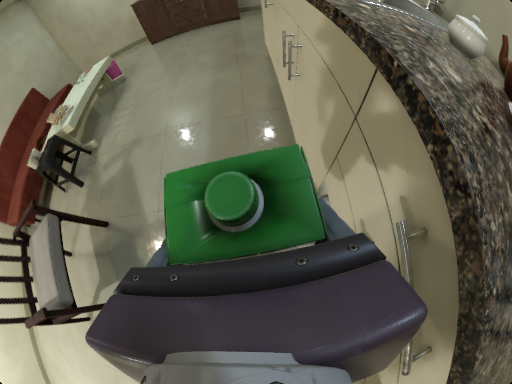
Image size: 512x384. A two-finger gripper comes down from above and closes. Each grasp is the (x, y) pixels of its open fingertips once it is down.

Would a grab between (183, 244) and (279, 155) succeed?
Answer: Yes

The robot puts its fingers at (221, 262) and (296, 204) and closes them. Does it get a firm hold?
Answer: No

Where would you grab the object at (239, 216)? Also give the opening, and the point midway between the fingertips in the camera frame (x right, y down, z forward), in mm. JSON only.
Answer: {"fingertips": [[199, 229], [270, 175]], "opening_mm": 48, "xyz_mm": [-11, 6, 100]}

